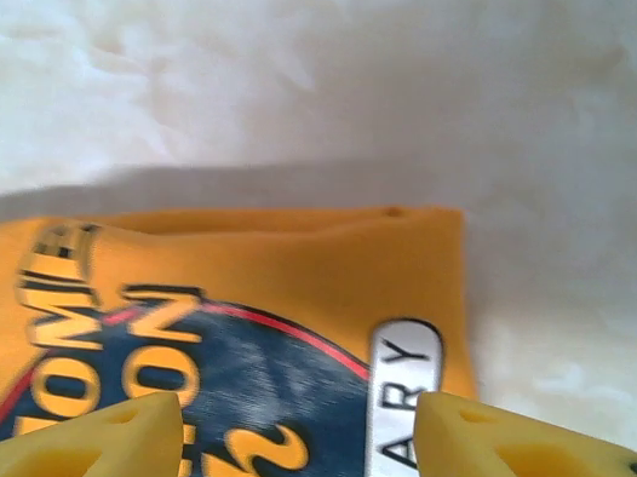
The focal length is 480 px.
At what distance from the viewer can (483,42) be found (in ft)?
0.451

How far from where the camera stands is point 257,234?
0.134 m

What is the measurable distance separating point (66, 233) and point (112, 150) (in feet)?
0.125

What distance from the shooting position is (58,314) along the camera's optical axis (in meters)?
0.140

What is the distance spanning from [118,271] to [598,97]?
0.142m

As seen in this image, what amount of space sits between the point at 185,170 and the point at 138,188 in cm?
1.9

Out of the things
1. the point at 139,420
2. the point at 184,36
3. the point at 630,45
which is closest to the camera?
the point at 139,420

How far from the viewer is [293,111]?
0.489 ft

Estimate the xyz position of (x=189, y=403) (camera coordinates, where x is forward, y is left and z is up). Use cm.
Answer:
(13.3, 3.7, -4.7)

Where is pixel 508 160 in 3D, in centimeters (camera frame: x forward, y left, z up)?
(13.7, -5.4, 2.2)

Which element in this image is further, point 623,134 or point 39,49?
point 39,49

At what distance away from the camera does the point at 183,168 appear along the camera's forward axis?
0.515ft

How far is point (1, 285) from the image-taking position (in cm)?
14.5

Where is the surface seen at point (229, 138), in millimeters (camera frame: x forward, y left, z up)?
(154, 29, 32)

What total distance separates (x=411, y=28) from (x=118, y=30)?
9.9 cm

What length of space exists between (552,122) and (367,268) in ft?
0.217

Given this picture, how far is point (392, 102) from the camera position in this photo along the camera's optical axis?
0.469 feet

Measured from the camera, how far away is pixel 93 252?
0.132 meters

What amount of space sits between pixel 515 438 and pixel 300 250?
0.072 meters

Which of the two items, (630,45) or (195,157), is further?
(195,157)

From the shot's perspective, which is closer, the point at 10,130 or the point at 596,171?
the point at 596,171

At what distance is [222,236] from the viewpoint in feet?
0.440

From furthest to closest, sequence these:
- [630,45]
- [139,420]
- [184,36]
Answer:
[184,36] > [630,45] > [139,420]
